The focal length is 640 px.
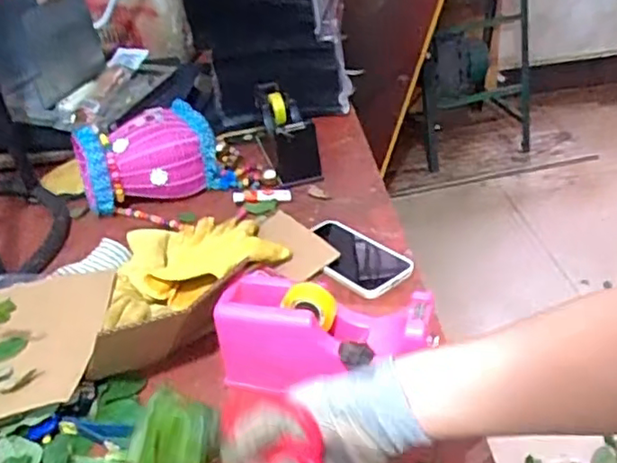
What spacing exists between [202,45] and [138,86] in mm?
196

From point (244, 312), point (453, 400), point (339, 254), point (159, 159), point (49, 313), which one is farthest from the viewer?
point (159, 159)

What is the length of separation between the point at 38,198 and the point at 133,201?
0.19 m

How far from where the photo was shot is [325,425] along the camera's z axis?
431 mm

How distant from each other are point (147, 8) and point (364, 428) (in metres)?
1.21

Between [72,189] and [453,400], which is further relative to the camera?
[72,189]

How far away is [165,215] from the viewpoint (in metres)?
0.94

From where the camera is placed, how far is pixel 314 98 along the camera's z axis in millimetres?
1145

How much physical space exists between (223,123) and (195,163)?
26.6 cm

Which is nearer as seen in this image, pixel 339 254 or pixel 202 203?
pixel 339 254

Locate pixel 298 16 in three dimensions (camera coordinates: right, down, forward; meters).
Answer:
(-0.016, -0.340, 1.022)

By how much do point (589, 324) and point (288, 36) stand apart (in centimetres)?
76.1

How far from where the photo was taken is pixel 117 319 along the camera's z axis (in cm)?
69.1

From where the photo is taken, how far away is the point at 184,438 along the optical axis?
534 mm

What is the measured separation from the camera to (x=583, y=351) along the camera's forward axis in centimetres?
37.7

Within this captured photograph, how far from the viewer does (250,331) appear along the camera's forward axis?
1.925 ft

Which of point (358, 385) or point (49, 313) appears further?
point (49, 313)

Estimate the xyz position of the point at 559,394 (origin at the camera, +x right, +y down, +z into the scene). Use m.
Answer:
(0.149, 0.096, 0.382)

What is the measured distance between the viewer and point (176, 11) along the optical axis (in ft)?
4.56

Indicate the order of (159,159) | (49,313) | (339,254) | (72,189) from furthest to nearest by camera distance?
(72,189) → (159,159) → (339,254) → (49,313)

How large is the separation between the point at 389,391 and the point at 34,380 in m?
0.37

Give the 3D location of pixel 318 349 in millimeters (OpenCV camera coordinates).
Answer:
(9, 104, 572)

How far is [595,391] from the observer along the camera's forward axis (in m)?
0.37
